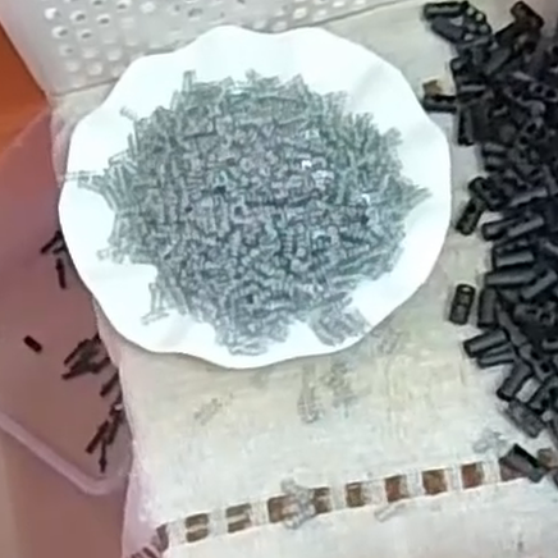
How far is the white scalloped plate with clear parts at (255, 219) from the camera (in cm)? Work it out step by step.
Opposite edges: (58, 200), (452, 200)
Real size ≈ 18.8 cm
Size in pixels = 452 - 58 = 394 px
Focal length ≈ 960 px
Distance = focal length * real size / size in pixels = 960 * 18.8 / 394 = 45.8 cm
